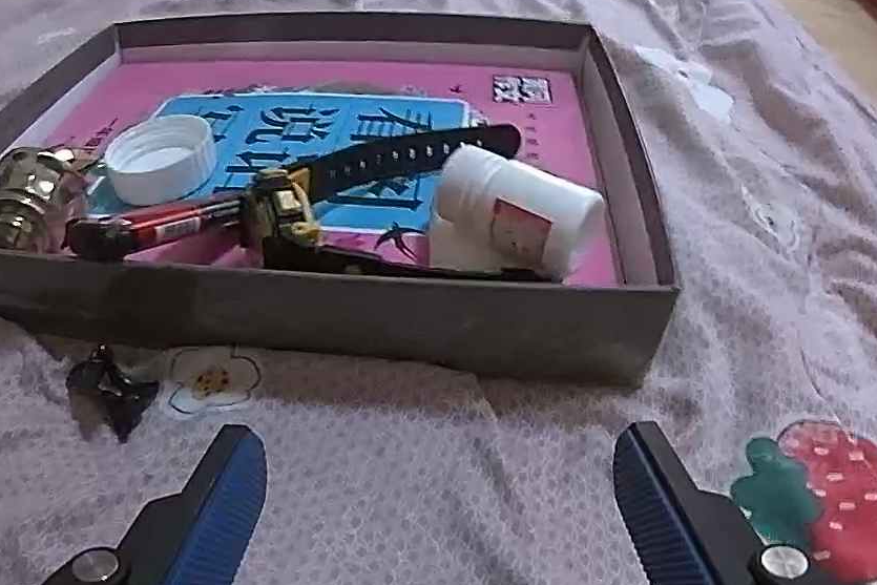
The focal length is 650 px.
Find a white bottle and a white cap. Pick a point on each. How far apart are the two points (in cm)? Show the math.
White bottle: pixel (541, 221), depth ≈ 17.7 cm
White cap: pixel (162, 160), depth ≈ 26.2 cm
Gap in the image plane ≈ 15.5 cm
Depth gap = 26.2 - 17.7 = 8.5 cm
Distance = √(gap in the image plane² + depth gap²) = √(15.5² + 8.5²) = 17.7 cm
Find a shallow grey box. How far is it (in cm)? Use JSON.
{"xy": [464, 326], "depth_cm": 18.6}
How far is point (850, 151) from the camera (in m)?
0.296
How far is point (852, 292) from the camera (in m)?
0.233
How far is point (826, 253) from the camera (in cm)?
25.8
